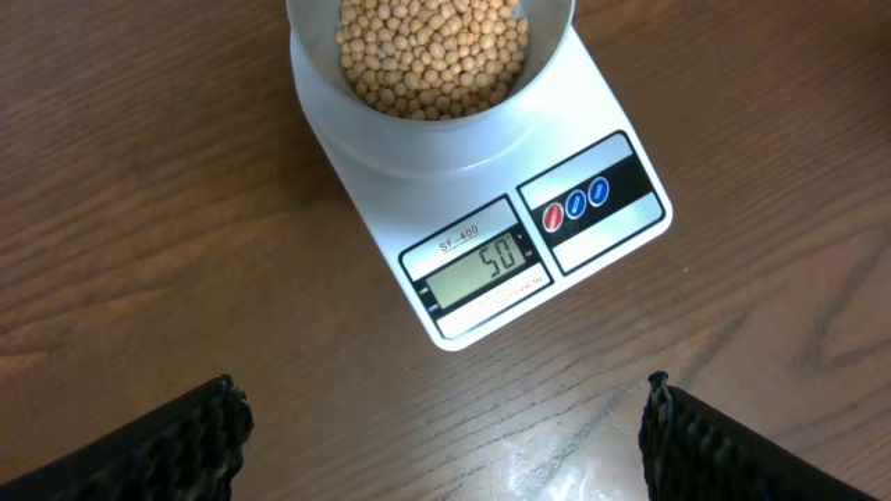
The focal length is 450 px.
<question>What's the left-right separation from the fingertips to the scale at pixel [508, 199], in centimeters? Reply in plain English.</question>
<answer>Maybe 3.2cm to the right.</answer>
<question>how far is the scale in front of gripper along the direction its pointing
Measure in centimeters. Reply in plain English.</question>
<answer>16.0cm more.</answer>
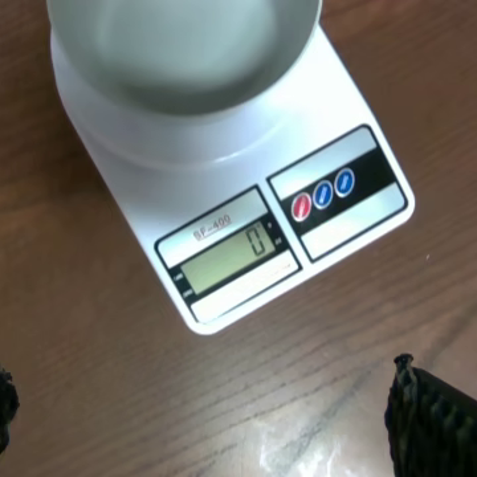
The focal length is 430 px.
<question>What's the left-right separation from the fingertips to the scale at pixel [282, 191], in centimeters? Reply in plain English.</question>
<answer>Maybe 4.5cm to the right.</answer>
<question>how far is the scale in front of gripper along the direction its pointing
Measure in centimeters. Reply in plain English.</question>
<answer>16.1cm more.</answer>
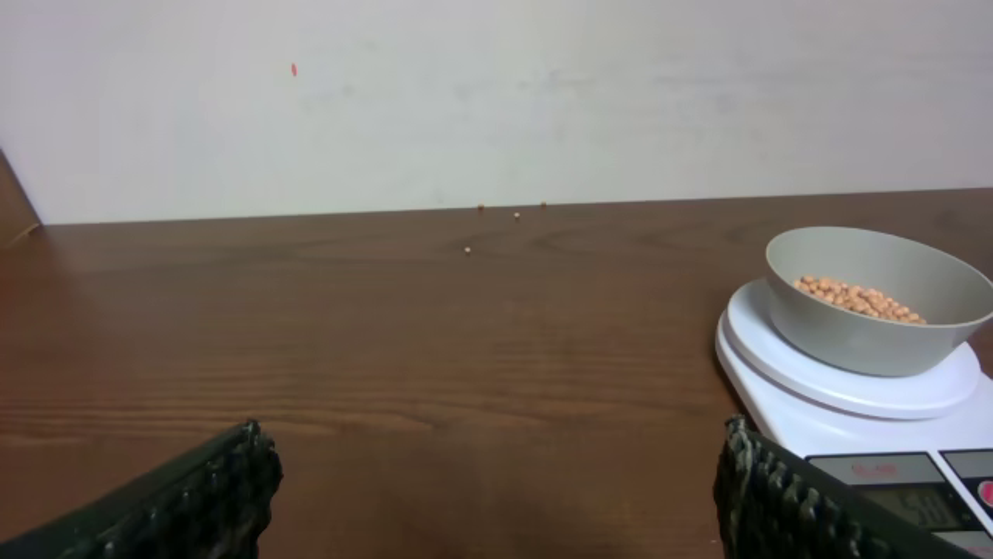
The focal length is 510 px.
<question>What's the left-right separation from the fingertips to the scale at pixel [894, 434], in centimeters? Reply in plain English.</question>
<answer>Maybe 21.6cm to the right.</answer>
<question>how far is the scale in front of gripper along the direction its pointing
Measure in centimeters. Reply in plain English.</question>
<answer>13.8cm more.</answer>
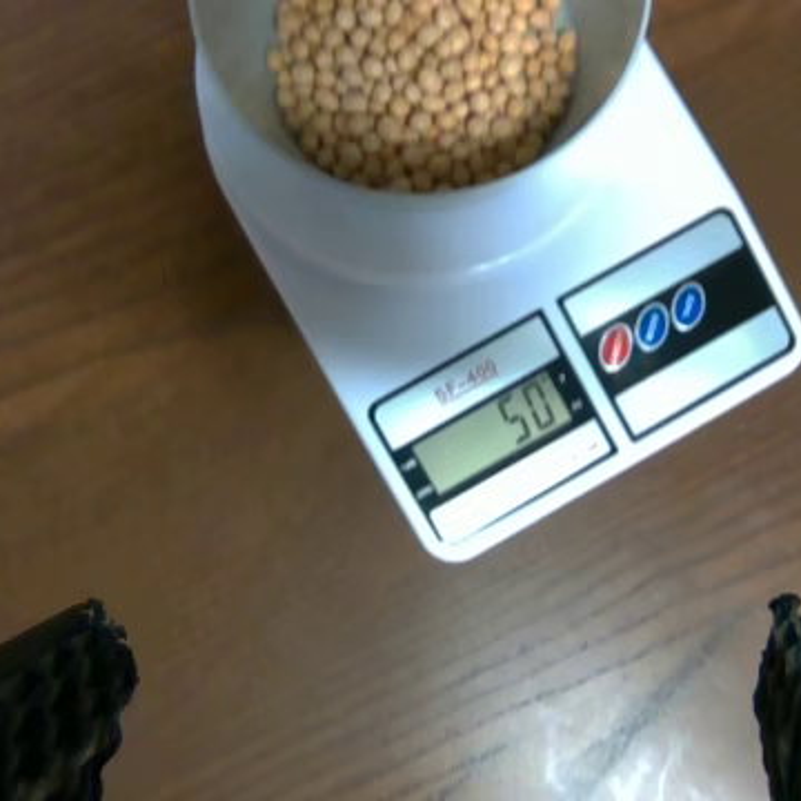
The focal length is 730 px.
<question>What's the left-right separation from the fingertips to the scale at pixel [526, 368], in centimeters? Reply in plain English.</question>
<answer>Maybe 2.6cm to the right.</answer>
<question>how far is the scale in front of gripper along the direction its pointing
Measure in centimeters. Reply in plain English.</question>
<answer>15.3cm more.</answer>
